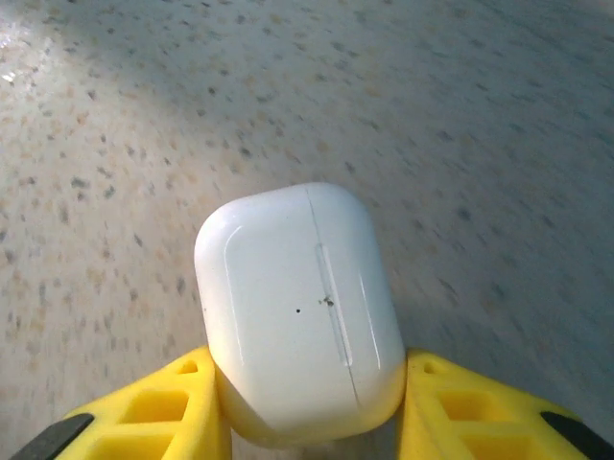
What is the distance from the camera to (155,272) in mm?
114

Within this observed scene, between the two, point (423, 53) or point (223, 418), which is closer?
point (223, 418)

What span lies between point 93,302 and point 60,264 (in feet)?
0.052

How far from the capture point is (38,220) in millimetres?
115

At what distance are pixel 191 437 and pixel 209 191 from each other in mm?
79

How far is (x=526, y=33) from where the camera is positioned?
0.140 metres

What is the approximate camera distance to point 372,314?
0.266ft

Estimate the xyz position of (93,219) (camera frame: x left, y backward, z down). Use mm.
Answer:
(67, -116, -4)

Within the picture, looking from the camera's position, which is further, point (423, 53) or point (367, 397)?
point (423, 53)

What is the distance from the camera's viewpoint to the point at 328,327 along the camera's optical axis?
80 mm

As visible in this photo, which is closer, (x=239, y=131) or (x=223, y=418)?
(x=223, y=418)

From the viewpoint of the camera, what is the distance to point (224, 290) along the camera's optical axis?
0.271 ft

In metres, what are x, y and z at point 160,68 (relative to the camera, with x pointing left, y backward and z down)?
(0.051, -0.130, -0.058)

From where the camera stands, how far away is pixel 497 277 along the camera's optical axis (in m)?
0.119

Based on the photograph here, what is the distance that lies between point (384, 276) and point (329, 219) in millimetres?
18

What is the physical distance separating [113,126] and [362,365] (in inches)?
4.28

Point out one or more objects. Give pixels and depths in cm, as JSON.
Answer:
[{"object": "white charging case", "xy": [297, 306], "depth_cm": 8.1}]

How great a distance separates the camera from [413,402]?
67 millimetres
